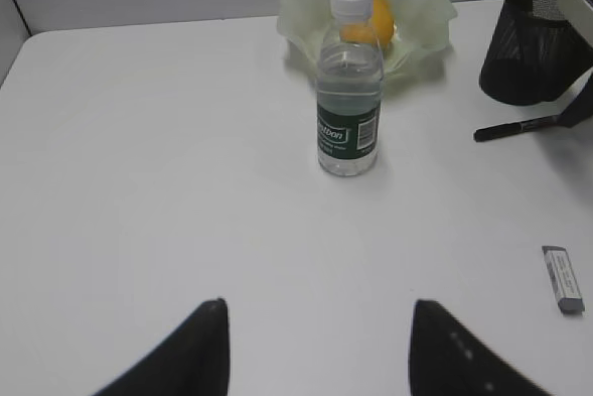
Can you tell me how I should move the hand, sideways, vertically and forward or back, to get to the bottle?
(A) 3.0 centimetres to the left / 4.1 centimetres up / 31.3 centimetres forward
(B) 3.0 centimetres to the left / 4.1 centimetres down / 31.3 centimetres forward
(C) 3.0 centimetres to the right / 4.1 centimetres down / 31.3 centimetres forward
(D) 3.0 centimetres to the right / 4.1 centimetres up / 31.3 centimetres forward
(D)
